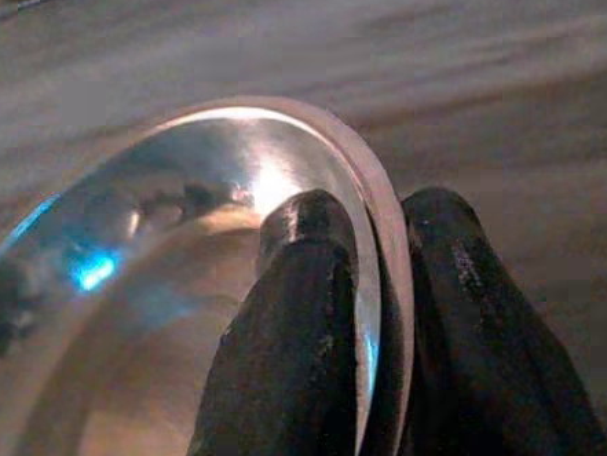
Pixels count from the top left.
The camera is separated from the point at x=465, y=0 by 8.7 inches.
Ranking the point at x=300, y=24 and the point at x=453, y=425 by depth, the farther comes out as the point at x=300, y=24.
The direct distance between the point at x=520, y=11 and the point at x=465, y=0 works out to 1.1 inches.
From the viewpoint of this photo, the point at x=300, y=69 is 9.0 inches away.
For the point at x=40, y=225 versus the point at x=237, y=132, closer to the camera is the point at x=237, y=132.
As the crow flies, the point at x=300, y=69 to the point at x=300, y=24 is 1.6 inches.
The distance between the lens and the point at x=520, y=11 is 8.0 inches.
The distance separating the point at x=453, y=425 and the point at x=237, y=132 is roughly 4.0 inches.
